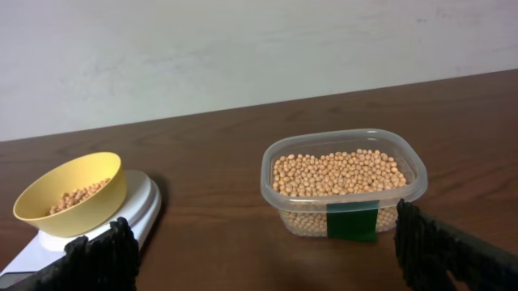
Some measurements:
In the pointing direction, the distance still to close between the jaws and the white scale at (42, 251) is 15.3 centimeters.
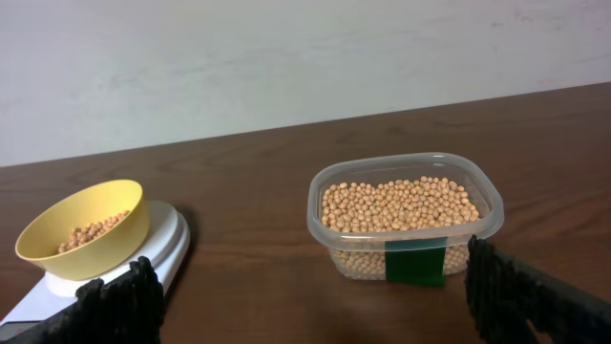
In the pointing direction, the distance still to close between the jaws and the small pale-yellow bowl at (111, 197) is 25.2 centimeters.
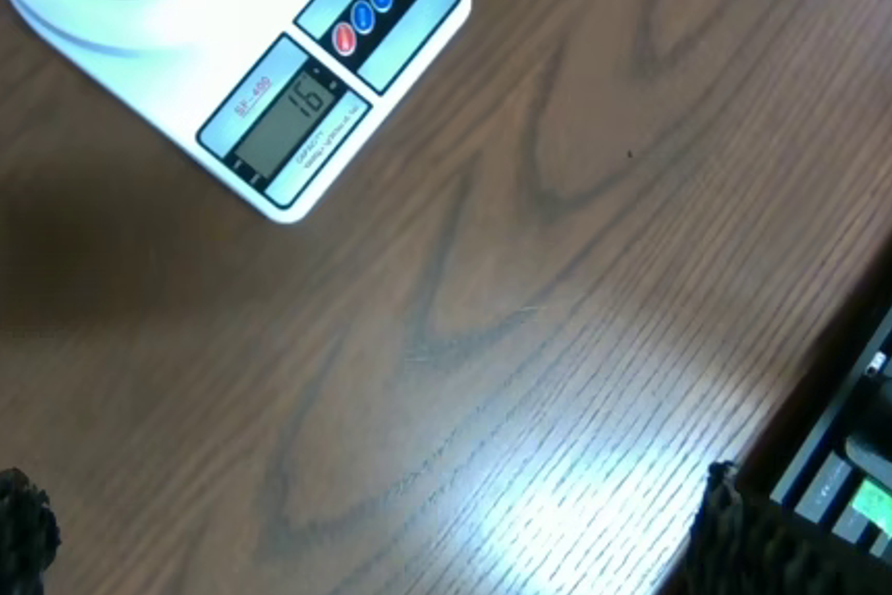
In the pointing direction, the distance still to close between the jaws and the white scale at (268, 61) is 26.2 centimeters.
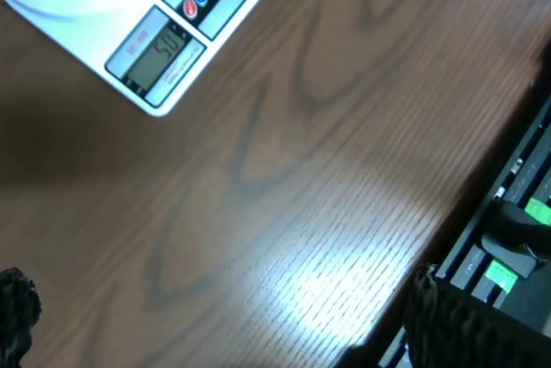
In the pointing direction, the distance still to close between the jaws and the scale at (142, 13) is 26.9 centimeters.
